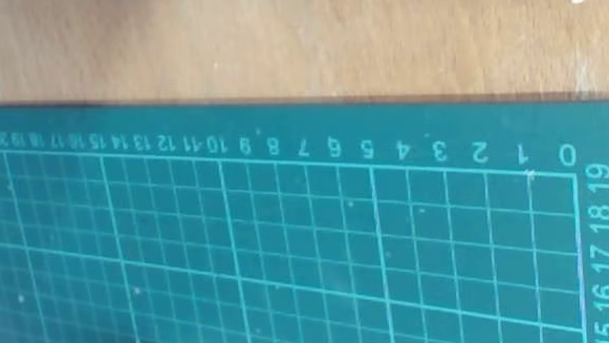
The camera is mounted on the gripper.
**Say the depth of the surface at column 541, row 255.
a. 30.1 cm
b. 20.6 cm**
a

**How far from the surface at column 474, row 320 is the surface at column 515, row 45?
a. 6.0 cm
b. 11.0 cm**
b

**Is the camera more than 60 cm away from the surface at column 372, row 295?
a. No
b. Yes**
a

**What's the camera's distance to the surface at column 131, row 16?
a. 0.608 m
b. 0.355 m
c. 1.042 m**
b

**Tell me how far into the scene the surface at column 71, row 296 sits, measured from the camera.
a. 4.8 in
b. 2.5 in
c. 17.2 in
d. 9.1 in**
c

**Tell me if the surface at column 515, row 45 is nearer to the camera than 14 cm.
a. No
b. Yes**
a

